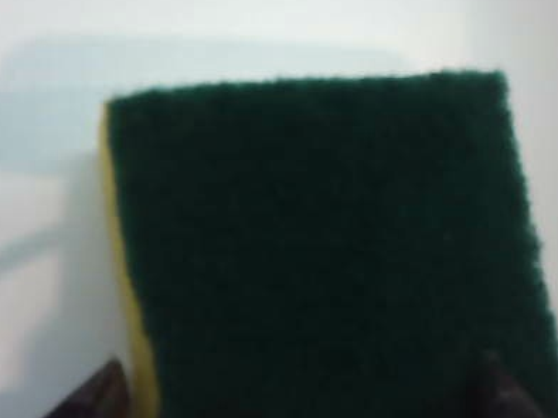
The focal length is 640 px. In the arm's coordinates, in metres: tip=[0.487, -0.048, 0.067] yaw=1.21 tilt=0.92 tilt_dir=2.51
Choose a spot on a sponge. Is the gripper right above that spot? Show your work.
Sponge: at (332, 268)
Spot straight below the gripper: (301, 385)
Offset right in the image ≈ 0.003 m
Offset up in the image ≈ 0.016 m
Image right, in the arm's axes = (cos(yaw), sin(yaw)) = (cos(1.21), sin(1.21)) = (0.353, 0.936)
Image up, in the arm's axes = (-sin(yaw), cos(yaw)) = (-0.936, 0.353)
Move = offset right × image right + offset up × image up = 0.003 × (0.353, 0.936) + 0.016 × (-0.936, 0.353) = (-0.014, 0.008) m
Target = tip + move = (0.487, -0.048) + (-0.014, 0.008) = (0.473, -0.040) m
Length of the move = √((-0.014)² + 0.008²) = 0.016 m
Lined up (within 0.02 m)? 0.016 < 0.02, so yes
